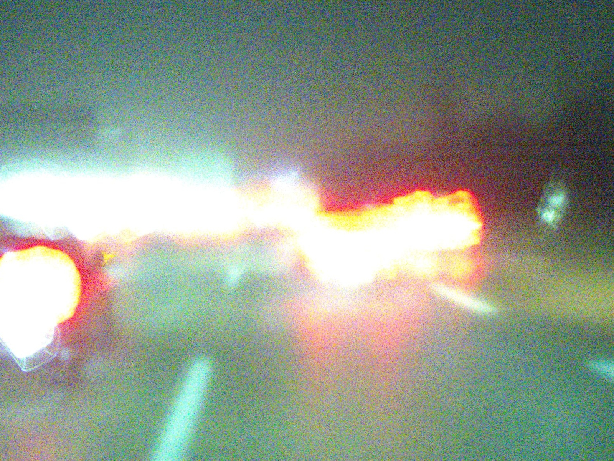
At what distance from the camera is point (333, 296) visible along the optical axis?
20334 millimetres

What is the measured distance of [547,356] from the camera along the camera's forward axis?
44.0 ft

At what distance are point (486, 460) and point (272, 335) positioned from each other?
7.40 meters

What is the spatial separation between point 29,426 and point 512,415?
3337 mm

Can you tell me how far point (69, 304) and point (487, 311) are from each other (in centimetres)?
1055

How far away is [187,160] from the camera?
62.6 metres

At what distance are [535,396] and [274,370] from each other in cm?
264

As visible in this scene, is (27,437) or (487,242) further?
(487,242)

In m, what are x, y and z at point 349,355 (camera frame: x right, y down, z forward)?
(0.43, 1.24, 13.18)

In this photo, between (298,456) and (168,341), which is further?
(168,341)

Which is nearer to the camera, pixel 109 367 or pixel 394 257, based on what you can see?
pixel 109 367

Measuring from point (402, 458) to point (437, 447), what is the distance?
0.35 meters

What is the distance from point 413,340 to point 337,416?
17.5 ft

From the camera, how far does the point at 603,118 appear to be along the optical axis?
48.4 m

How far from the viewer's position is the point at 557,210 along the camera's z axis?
65.2 m

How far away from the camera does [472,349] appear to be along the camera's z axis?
13.9m

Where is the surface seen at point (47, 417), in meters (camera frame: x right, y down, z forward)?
(-1.77, 1.26, 8.97)

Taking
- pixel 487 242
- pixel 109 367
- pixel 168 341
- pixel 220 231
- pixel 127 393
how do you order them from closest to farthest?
pixel 127 393
pixel 109 367
pixel 168 341
pixel 487 242
pixel 220 231

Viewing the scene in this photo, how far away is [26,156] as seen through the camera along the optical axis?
159ft

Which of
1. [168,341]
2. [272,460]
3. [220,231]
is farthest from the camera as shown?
[220,231]

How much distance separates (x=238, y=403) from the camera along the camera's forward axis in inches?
395

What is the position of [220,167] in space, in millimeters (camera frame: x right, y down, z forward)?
(-4114, -2960, 62656)

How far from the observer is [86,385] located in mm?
10730
